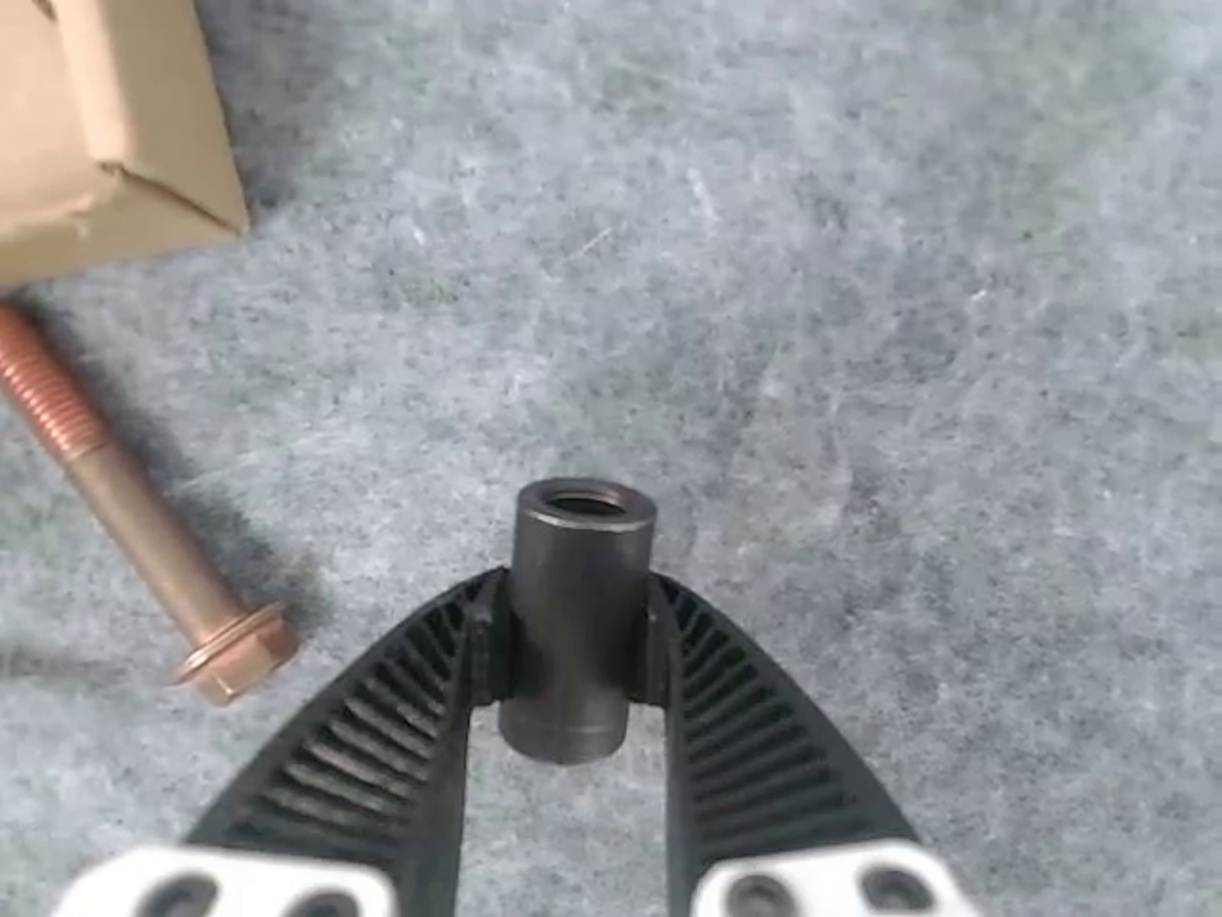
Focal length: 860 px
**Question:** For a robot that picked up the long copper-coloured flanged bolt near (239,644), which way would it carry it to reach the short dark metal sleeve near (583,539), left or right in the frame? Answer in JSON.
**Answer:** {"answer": "right"}

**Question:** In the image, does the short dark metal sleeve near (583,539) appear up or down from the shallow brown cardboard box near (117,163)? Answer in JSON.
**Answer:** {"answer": "down"}

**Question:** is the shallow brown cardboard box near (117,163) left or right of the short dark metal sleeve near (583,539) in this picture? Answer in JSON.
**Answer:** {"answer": "left"}

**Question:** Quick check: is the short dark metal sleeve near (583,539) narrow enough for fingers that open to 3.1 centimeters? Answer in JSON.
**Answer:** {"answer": true}

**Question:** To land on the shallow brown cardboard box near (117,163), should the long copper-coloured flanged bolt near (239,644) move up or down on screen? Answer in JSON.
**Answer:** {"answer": "up"}

